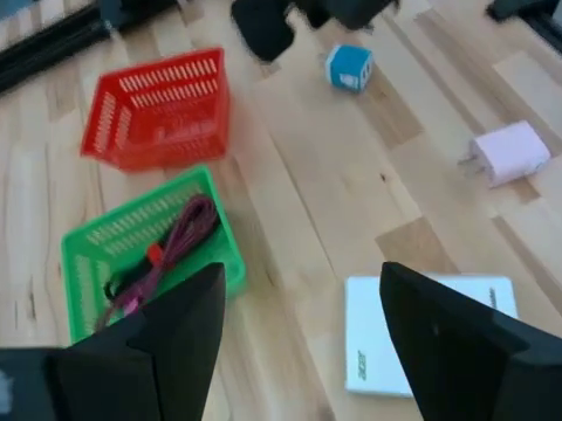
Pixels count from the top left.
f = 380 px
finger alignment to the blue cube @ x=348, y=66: right 6.4 centimeters, then up 6.6 centimeters
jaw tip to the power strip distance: power strip not visible
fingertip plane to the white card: 13.7 centimeters
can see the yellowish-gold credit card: no
